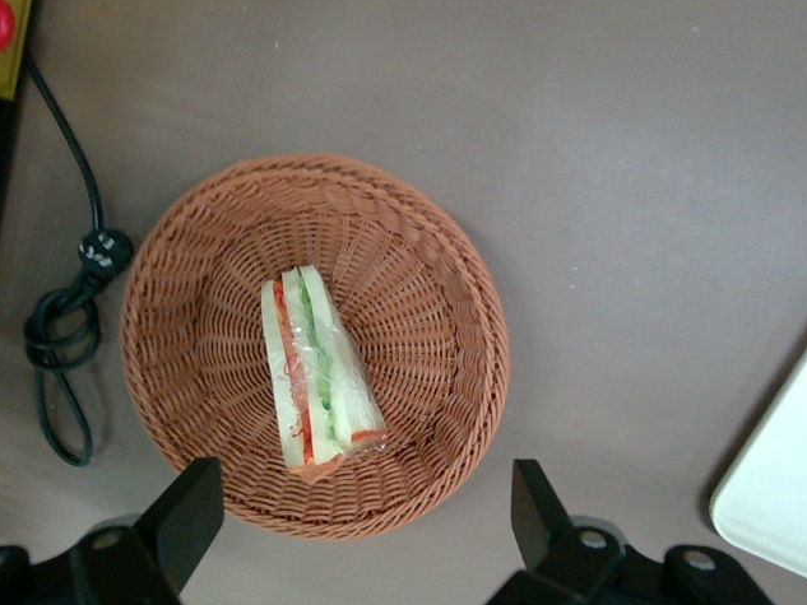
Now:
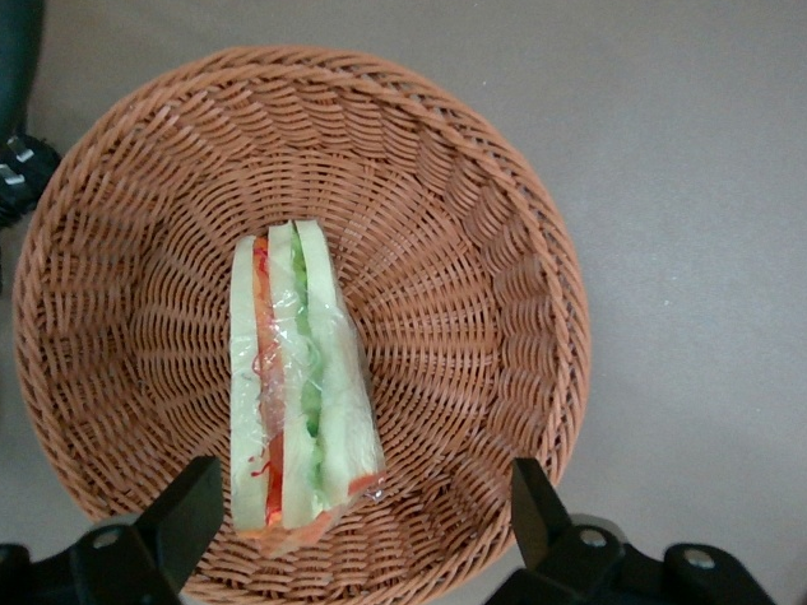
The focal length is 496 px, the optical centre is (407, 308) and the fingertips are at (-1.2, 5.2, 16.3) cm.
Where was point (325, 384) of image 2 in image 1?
[331, 376]
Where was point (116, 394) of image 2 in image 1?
[193, 399]
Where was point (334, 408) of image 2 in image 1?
[337, 391]
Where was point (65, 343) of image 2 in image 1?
[156, 369]
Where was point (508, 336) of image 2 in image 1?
[458, 327]
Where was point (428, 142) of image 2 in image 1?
[381, 204]
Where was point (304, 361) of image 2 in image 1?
[315, 363]
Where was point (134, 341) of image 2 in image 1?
[200, 362]
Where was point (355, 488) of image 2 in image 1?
[356, 437]
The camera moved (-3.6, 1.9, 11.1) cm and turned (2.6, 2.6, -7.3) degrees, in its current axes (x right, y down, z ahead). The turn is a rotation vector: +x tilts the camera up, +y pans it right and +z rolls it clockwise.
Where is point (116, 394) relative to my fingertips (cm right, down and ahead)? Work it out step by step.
In image 1: (193, 399)
Lens distortion: small
With the camera's turn undone = (193, 399) rotated by (-2.6, -2.6, 7.3) degrees = (152, 394)
Disparity in x = 152 - 116 = 36 px
Pixels from centre = 152 - 407 = -255 px
Depth = (focal length * move right - pixels from centre * move ahead) / disparity = (496 * (-3.6) - (-255) * 11.1) / 36 = (-1785.6 - (-2830.5)) / 36 = 1044.9 / 36 = 29.0 cm
Right of the camera = (x - centre x) * depth / focal length = (116 - 407) * 29.0 / 496 = -17.0 cm
Down from the camera = (y - centre y) * depth / focal length = (394 - 308) * 29.0 / 496 = 5.0 cm
From the fingertips = (right, down, depth) - fingertips = (-17.0, 5.0, 29.0) - (-1.2, 5.2, 16.3) = (-15.8, -0.2, 12.7) cm
Would closing now pinch that exact spot? no
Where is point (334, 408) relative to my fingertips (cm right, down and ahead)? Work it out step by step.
In image 1: (337, 391)
Lens distortion: small
With the camera's turn undone = (337, 391) rotated by (-2.6, -2.6, 7.3) degrees = (302, 404)
Disparity in x = 302 - 334 = -32 px
Pixels from centre = 302 - 407 = -105 px
Depth = (focal length * move right - pixels from centre * move ahead) / disparity = (496 * (-3.6) - (-105) * 11.1) / (-32) = (-1785.6 - (-1165.5)) / (-32) = -620.1 / (-32) = 19.4 cm
Right of the camera = (x - centre x) * depth / focal length = (334 - 407) * 19.4 / 496 = -2.9 cm
Down from the camera = (y - centre y) * depth / focal length = (408 - 308) * 19.4 / 496 = 3.9 cm
From the fingertips = (right, down, depth) - fingertips = (-2.9, 3.9, 19.4) - (-1.2, 5.2, 16.3) = (-1.7, -1.3, 3.1) cm
Would closing now pinch that exact spot? no
